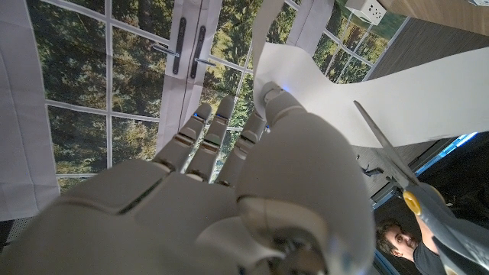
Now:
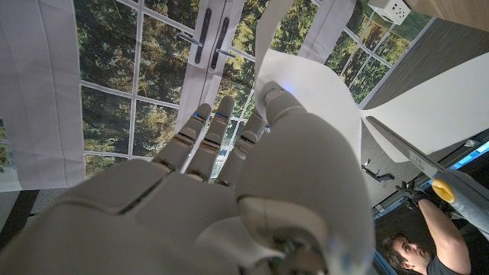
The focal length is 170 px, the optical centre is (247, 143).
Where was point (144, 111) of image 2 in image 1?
[121, 128]
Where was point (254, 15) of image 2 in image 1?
[231, 22]
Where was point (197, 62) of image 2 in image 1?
[175, 73]
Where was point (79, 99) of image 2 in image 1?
[46, 120]
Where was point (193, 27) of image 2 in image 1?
[168, 37]
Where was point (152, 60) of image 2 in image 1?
[126, 74]
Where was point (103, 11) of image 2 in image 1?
[66, 25]
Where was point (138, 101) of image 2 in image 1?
[114, 118]
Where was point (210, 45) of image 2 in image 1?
[188, 55]
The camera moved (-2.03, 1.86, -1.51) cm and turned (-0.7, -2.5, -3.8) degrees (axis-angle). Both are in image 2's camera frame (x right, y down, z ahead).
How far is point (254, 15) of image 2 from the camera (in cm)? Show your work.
In image 1: (231, 22)
Lens distortion: small, but non-square pixels can throw off triangulation
Estimated depth ≈ 45.8 cm
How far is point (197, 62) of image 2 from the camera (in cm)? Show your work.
In image 1: (175, 73)
Lens distortion: small, but non-square pixels can throw off triangulation
Estimated depth ≈ 47.5 cm
